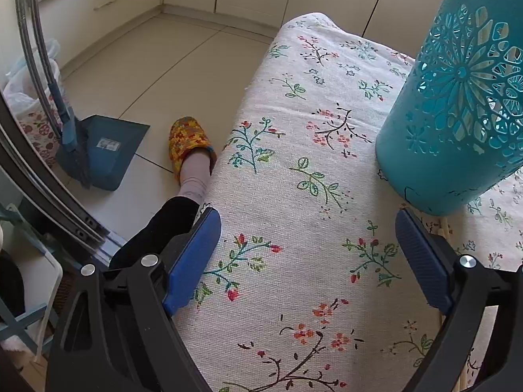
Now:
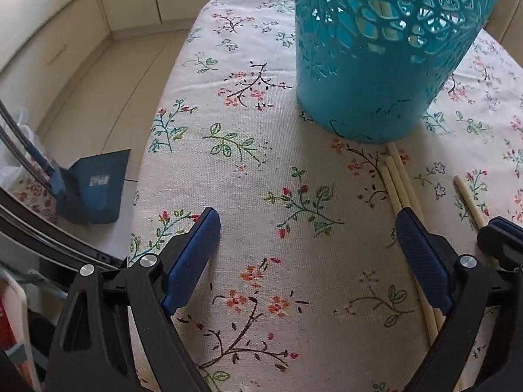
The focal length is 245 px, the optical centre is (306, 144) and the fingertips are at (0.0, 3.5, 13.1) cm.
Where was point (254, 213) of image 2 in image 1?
[333, 256]
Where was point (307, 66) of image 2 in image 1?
[407, 136]
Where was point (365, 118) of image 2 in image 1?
[438, 195]
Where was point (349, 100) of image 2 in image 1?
[433, 178]
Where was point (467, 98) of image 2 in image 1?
[499, 188]
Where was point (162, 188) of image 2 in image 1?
[242, 209]
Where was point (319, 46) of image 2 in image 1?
[430, 128]
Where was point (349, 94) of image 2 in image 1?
[437, 173]
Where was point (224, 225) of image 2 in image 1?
[304, 262]
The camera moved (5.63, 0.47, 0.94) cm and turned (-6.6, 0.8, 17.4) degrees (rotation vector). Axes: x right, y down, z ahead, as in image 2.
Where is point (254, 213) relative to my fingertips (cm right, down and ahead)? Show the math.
Match in image 1: (333, 256)
Lens distortion: small
With the camera's turn undone = (333, 256) rotated by (6.6, -0.8, -17.4) degrees = (355, 212)
Parallax in x = 355 - 254 = 101 px
Pixels from centre = 355 - 306 = 49 px
Depth = (focal length * move right - pixels from centre * move ahead) / parallax = (245 * 5.63 - 49 * 0.94) / 101 = (1379.35 - 46.06) / 101 = 1333.29 / 101 = 13.2 cm
Right of the camera ≈ -2.9 cm
Down from the camera ≈ 3.9 cm
Offset = (right, down, depth) - fingertips = (-2.9, 3.9, 13.2) - (0.0, 3.5, 13.1) = (-2.9, 0.4, 0.1) cm
Would the fingertips close on that exact spot? maybe
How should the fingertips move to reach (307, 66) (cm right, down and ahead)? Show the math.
Match in image 1: (407, 136)
Lens distortion: too large to triangulate
Depth ≈ 13.9 cm
Right of the camera ≈ 0.0 cm
Down from the camera ≈ -4.6 cm
Offset = (right, down, depth) - fingertips = (0.0, -4.6, 13.9) - (0.0, 3.5, 13.1) = (0.0, -8.1, 0.8) cm
Would the fingertips close on that exact spot? no
